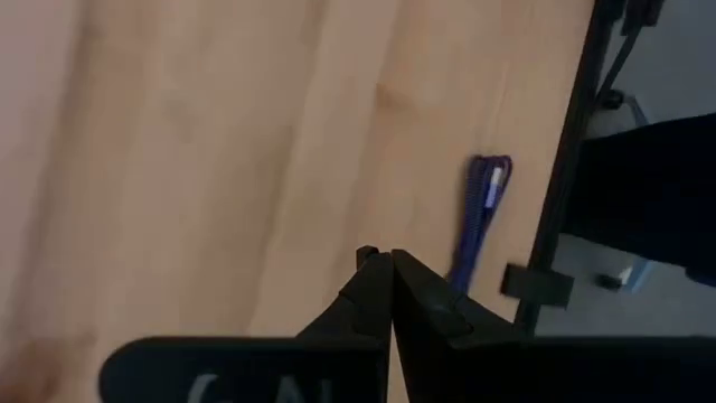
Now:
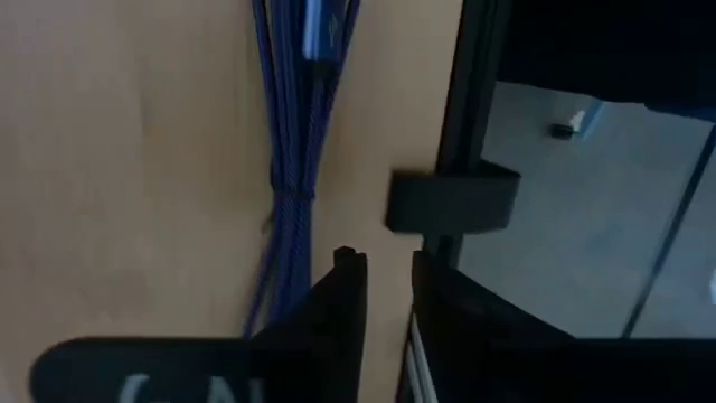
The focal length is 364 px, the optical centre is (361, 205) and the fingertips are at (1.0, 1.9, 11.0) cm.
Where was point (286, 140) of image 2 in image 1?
[465, 241]
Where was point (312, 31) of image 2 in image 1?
[491, 195]
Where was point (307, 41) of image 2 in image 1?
[488, 199]
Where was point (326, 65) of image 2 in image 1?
[489, 212]
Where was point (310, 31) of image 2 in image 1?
[490, 195]
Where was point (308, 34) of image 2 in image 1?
[489, 196]
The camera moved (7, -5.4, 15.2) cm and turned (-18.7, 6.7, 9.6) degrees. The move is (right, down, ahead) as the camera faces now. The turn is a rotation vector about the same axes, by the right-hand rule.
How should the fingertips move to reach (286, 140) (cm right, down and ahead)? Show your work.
In image 1: (465, 241)
Lens distortion: small
With the camera's turn undone = (465, 241) rotated by (18.7, -6.7, -9.6) degrees = (417, 107)
Parallax in x = 417 - 286 = 131 px
Pixels from centre = 417 - 361 = 56 px
Depth = (focal length · move right - pixels from centre · move ahead) / parallax = (364 · 7 - 56 · 15.2) / 131 = (2548 - 851.2) / 131 = 1696.8 / 131 = 13.0 cm
Right of the camera = (x - centre x) · depth / focal length = (286 - 361) · 13.0 / 364 = -2.7 cm
Down from the camera = (y - centre y) · depth / focal length = (140 - 205) · 13.0 / 364 = -2.3 cm
Offset = (right, down, depth) - fingertips = (-2.7, -2.3, 13.0) - (1.0, 1.9, 11.0) = (-3.7, -4.2, 2.0) cm
Would closing now pinch that exact spot? no
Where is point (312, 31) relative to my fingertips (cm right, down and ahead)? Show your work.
In image 1: (491, 195)
Lens distortion: small
With the camera's turn undone = (491, 195) rotated by (18.7, -6.7, -9.6) degrees = (438, 54)
Parallax in x = 438 - 312 = 126 px
Pixels from centre = 438 - 361 = 77 px
Depth = (focal length · move right - pixels from centre · move ahead) / parallax = (364 · 7 - 77 · 15.2) / 126 = (2548 - 1170.4) / 126 = 1377.6 / 126 = 10.9 cm
Right of the camera = (x - centre x) · depth / focal length = (312 - 361) · 10.9 / 364 = -1.5 cm
Down from the camera = (y - centre y) · depth / focal length = (31 - 205) · 10.9 / 364 = -5.2 cm
Offset = (right, down, depth) - fingertips = (-1.5, -5.2, 10.9) - (1.0, 1.9, 11.0) = (-2.5, -7.1, -0.1) cm
Would closing now pinch that exact spot? no
